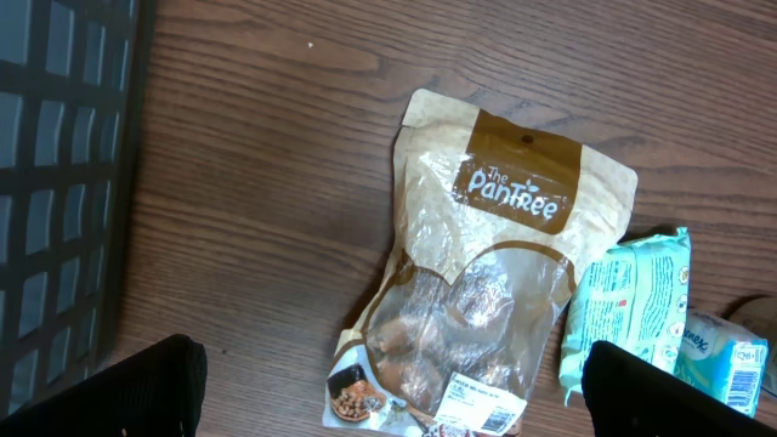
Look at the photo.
> With columns numbered from the right edge, is the column shift that would bring the tan-and-brown snack pouch to the centre positive or negative?
Positive
> Suppose a robot drags the tan-and-brown snack pouch a little to the right. Relative to the image, is that away from the centre or toward the centre?
Away from the centre
